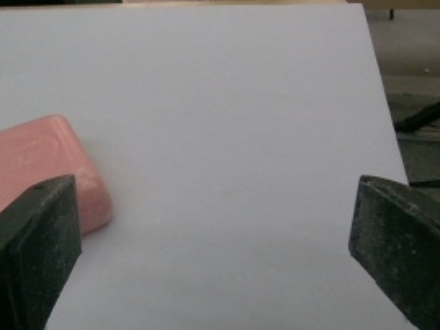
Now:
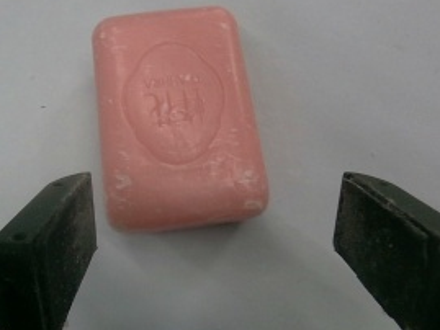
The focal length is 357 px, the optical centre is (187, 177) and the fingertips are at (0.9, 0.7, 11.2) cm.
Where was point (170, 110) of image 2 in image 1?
[25, 162]
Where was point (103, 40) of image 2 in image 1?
out of view
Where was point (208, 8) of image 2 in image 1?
[47, 116]
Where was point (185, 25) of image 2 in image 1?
[32, 124]
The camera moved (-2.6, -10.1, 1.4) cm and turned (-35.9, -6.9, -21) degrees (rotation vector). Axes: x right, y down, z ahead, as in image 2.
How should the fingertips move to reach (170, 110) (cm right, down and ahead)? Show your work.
Match in image 1: (25, 162)
Lens distortion: small
Without the rotation = (25, 162) rotated by (35.9, 6.9, 21) degrees = (100, -166)
Parallax in y = -166 - 110 = -276 px
Pixels from centre = -166 - 177 = -343 px
Depth = (focal length · move down - pixels from centre · move ahead) / parallax = (357 · (-10.1) - (-343) · 1.4) / (-276) = (-3605.7 - (-480.2)) / (-276) = -3125.5 / (-276) = 11.3 cm
Right of the camera = (x - centre x) · depth / focal length = (170 - 187) · 11.3 / 357 = -0.5 cm
Down from the camera = (y - centre y) · depth / focal length = (110 - 177) · 11.3 / 357 = -2.1 cm
Offset = (right, down, depth) - fingertips = (-0.5, -2.1, 11.3) - (0.9, 0.7, 11.2) = (-1.4, -2.8, 0.1) cm
Between the fingers? no
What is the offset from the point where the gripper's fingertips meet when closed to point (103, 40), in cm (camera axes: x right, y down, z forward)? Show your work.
Match in image 1: out of view, so can't triangulate
Estimated depth ≈ 11.9 cm
Right of the camera = (x - centre x) · depth / focal length = (103 - 187) · 11.9 / 357 = -2.8 cm
Down from the camera = (y - centre y) · depth / focal length = (40 - 177) · 11.9 / 357 = -4.6 cm
Offset = (right, down, depth) - fingertips = (-2.8, -4.6, 11.9) - (0.9, 0.7, 11.2) = (-3.7, -5.3, 0.7) cm
Between the fingers? no
